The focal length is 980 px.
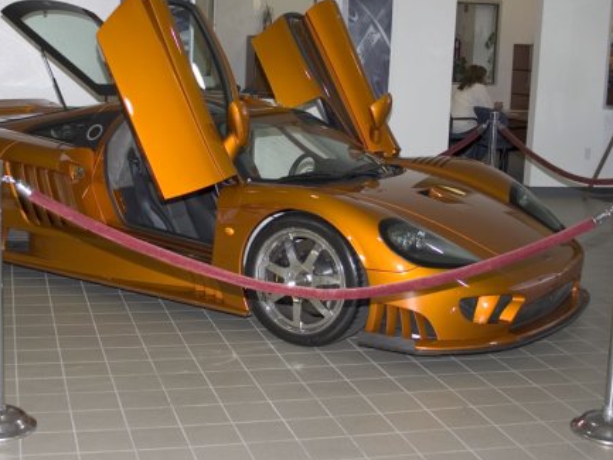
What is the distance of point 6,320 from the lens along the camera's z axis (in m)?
5.52

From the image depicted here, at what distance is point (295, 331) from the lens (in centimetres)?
514

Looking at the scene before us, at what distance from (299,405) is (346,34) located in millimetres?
2765

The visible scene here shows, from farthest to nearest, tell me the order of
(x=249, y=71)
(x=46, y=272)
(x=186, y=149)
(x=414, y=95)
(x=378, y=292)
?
(x=249, y=71) → (x=414, y=95) → (x=46, y=272) → (x=186, y=149) → (x=378, y=292)

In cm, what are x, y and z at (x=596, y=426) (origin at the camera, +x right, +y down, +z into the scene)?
(122, 83, 420)

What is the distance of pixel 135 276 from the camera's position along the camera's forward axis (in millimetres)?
5536

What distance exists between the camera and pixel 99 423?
406 centimetres

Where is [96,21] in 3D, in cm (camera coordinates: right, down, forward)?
(-140, -139, 645)

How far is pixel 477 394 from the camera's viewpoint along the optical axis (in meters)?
4.64

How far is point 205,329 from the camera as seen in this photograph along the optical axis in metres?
5.47

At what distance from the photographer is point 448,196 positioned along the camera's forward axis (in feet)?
17.9

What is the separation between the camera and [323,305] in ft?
16.5

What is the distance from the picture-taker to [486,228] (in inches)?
202

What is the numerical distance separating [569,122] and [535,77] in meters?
0.70

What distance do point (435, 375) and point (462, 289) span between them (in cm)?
46

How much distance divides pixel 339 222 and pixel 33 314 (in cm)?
198

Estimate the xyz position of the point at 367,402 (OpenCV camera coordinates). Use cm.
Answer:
(27, 78, 446)

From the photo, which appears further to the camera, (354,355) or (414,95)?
(414,95)

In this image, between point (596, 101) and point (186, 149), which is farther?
point (596, 101)

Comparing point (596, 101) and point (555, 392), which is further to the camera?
point (596, 101)

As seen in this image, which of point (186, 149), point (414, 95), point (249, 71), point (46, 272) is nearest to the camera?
point (186, 149)

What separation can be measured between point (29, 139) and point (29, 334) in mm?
1495

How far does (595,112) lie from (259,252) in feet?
24.4
